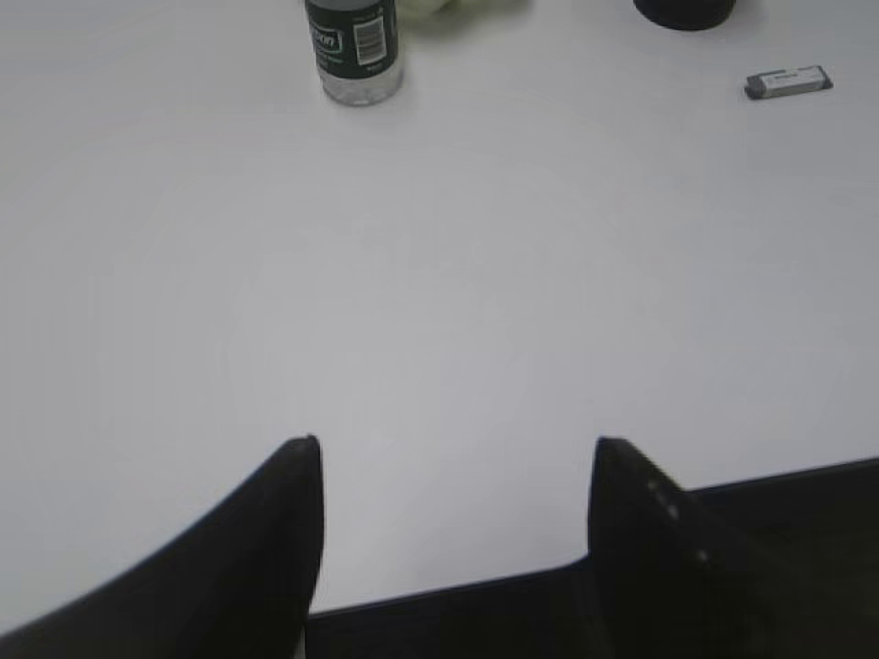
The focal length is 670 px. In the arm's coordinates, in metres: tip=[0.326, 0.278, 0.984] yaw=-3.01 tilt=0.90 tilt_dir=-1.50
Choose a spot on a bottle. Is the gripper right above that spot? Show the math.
Bottle: pixel (352, 30)
Where the gripper would land: (414, 621)
Error right in the image ≈ -0.049 m
Error up in the image ≈ 0.325 m
Image right, in the arm's axes = (cos(yaw), sin(yaw)) = (cos(-3.01), sin(-3.01)) = (-0.991, -0.131)
Image up, in the arm's axes = (-sin(yaw), cos(yaw)) = (0.131, -0.991)
Move = error right * image right + error up * image up = -0.049 * (-0.991, -0.131) + 0.325 * (0.131, -0.991) = (0.091, -0.316) m
New position = tip + move = (0.326, 0.278) + (0.091, -0.316) = (0.417, -0.038) m
Distance to move = sqrt(0.091^2 + (-0.316)^2) = 0.329 m
Lined up (within 0.02 m)? 0.329 >= 0.02, so no
